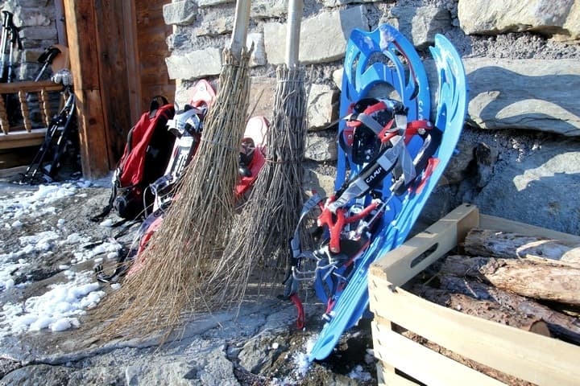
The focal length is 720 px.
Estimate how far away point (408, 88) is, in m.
1.579
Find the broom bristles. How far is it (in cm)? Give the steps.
Pixel: (188, 222)
Edge pixels: (145, 333), (246, 53)
Size in the image = √((246 - 145)² + (333 - 53)²) = 298 px
Actual size ≈ 69.2 cm
Distance = focal length · actual size / size in the image = 720 · 69.2 / 298 = 167.2 cm
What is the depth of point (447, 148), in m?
1.428
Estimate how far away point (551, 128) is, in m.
1.430
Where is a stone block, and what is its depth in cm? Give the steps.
Pixel: (421, 22)
Edge pixels: (392, 14), (450, 26)
Size in the image = √((450 - 392)² + (26 - 14)²) = 59 px
Actual size ≈ 13.0 cm
Distance = focal length · actual size / size in the image = 720 · 13.0 / 59 = 158.6 cm
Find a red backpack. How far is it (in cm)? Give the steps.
Pixel: (141, 162)
Edge pixels: (120, 216), (165, 99)
Size in the image = √((165 - 120)² + (216 - 99)²) = 125 px
Actual size ≈ 39.6 cm
Distance = focal length · actual size / size in the image = 720 · 39.6 / 125 = 228.1 cm
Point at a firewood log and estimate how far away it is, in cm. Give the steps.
Pixel: (482, 309)
Edge pixels: (412, 288), (548, 330)
Size in the image = √((548 - 412)² + (330 - 288)²) = 142 px
Actual size ≈ 25.2 cm
Distance = focal length · actual size / size in the image = 720 · 25.2 / 142 = 127.8 cm
